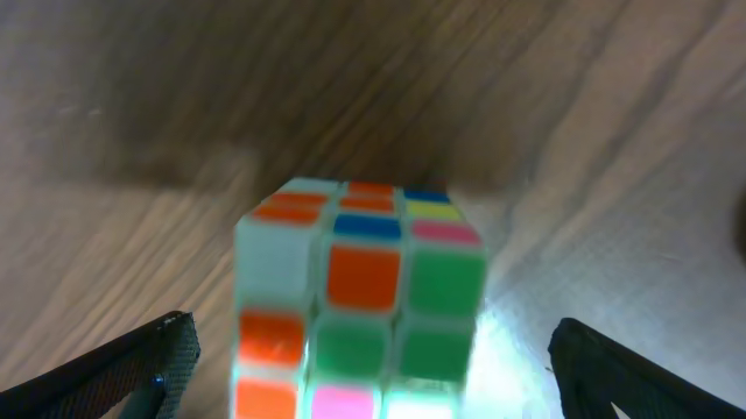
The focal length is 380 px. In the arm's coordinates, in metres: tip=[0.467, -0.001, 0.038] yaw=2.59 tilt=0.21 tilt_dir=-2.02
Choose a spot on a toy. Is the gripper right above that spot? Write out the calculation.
Toy: pixel (361, 261)
Spot straight below the gripper: (368, 346)
Offset right in the picture ≈ -0.002 m
Offset up in the picture ≈ 0.026 m
Picture right, in the arm's axes = (cos(yaw), sin(yaw)) = (cos(2.59), sin(2.59)) = (-0.852, 0.524)
Picture up, in the arm's axes = (-sin(yaw), cos(yaw)) = (-0.524, -0.852)
Move = offset right × picture right + offset up × picture up = -0.002 × (-0.852, 0.524) + 0.026 × (-0.524, -0.852) = (-0.012, -0.023) m
Goal = tip + move = (0.467, -0.001) + (-0.012, -0.023) = (0.455, -0.024) m
Distance to move = √((-0.012)² + (-0.023)²) = 0.026 m
Lined up (within 0.02 m)? 0.026 ≥ 0.02, so no
